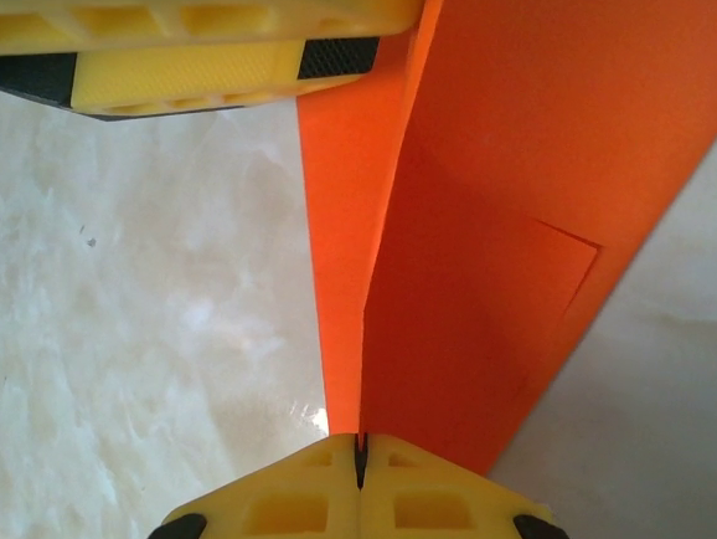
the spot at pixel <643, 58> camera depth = 3.6 in
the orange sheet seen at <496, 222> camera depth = 3.8 in
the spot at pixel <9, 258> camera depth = 8.8 in
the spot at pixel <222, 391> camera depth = 5.5 in
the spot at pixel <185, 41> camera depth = 2.5 in
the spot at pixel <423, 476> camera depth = 2.9 in
